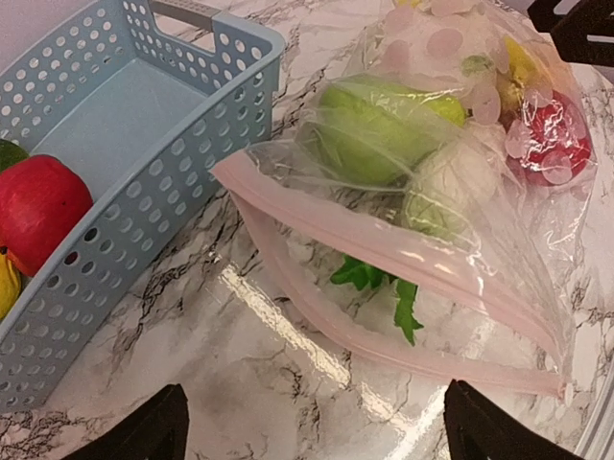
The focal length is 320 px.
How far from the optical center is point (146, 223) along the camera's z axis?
0.524 feet

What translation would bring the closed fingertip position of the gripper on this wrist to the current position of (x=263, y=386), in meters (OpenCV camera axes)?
(-0.029, 0.032, 0.077)

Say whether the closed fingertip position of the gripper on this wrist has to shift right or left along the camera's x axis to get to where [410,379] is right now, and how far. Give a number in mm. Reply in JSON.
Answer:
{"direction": "right", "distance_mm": 57}

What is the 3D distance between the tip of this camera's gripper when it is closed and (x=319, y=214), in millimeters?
61

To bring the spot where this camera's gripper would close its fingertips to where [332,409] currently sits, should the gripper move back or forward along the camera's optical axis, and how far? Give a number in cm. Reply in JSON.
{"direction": "forward", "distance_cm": 7.4}

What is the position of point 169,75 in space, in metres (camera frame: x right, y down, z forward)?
(-0.131, -0.148, 0.252)

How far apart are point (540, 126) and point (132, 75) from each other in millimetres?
350

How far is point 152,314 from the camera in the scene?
0.18 meters

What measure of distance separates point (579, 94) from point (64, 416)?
0.45m

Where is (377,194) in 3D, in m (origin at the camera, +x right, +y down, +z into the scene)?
(0.044, -0.029, 0.217)

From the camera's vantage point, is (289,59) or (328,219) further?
(289,59)

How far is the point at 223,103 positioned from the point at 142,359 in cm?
15.6

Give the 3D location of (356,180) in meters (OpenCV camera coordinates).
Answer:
(0.025, -0.033, 0.185)

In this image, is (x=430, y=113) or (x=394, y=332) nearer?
(x=430, y=113)

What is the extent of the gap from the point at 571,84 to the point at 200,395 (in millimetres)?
346

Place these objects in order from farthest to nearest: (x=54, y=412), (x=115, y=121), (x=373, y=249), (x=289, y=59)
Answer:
1. (x=289, y=59)
2. (x=115, y=121)
3. (x=54, y=412)
4. (x=373, y=249)

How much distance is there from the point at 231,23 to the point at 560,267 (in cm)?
29.5

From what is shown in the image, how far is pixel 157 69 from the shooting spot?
10.07 inches

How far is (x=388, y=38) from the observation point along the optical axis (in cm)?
21.1

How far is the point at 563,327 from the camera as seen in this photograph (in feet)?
0.61

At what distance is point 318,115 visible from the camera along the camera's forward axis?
0.584 ft

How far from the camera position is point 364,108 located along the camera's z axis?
15.9 cm

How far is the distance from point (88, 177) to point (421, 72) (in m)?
0.26

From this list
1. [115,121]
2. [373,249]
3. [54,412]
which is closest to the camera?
[373,249]

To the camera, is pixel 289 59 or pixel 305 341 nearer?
pixel 305 341

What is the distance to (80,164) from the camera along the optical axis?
21.7 cm

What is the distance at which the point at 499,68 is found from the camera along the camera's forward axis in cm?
16.7
